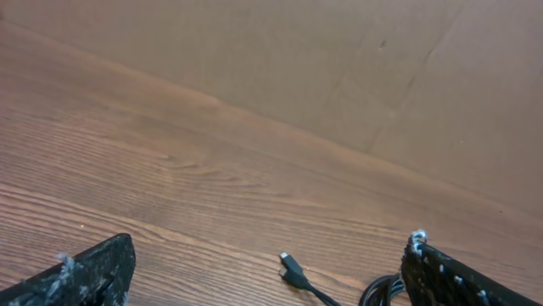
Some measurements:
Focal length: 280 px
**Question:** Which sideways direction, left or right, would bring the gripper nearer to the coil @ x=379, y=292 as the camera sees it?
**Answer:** right

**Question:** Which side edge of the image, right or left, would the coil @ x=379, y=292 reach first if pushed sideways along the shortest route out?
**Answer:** right

